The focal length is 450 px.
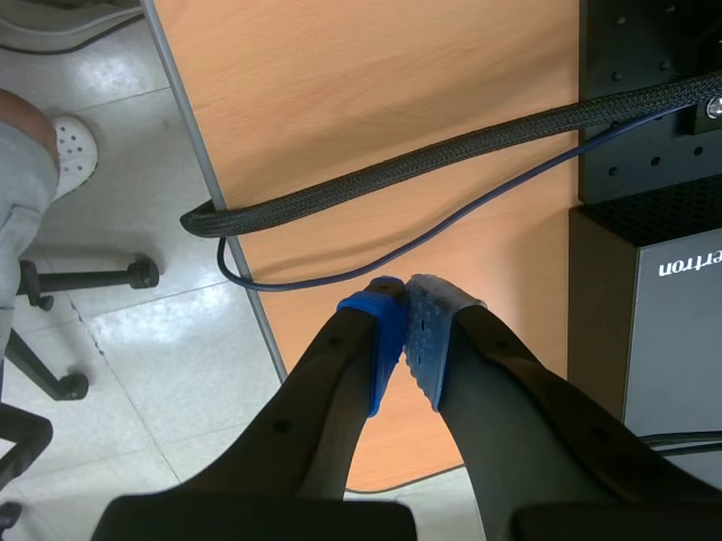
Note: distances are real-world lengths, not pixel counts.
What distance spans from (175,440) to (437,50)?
1.234 meters

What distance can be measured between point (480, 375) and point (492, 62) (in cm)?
23.6

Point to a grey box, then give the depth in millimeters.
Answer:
(667, 327), 269 millimeters

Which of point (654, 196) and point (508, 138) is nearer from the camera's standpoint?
point (508, 138)

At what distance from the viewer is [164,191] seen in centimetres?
92.7

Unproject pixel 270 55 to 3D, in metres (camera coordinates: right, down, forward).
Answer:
(-0.054, -0.127, 0.250)

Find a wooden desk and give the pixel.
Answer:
[372, 102]

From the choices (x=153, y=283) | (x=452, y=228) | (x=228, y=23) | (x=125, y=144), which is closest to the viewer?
(x=228, y=23)

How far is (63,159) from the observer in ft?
2.777

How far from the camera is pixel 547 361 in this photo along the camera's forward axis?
0.364 meters

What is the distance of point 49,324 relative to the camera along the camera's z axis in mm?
1016

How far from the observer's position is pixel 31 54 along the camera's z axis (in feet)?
2.642

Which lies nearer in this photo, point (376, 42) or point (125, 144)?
point (376, 42)

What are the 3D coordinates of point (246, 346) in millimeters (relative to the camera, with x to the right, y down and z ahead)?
(-293, 166, 1097)

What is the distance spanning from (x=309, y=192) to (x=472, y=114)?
11.3 cm

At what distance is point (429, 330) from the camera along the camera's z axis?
0.368 feet

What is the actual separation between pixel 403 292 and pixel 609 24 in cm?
24.2

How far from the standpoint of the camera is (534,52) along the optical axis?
26.4 cm

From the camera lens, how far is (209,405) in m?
1.161
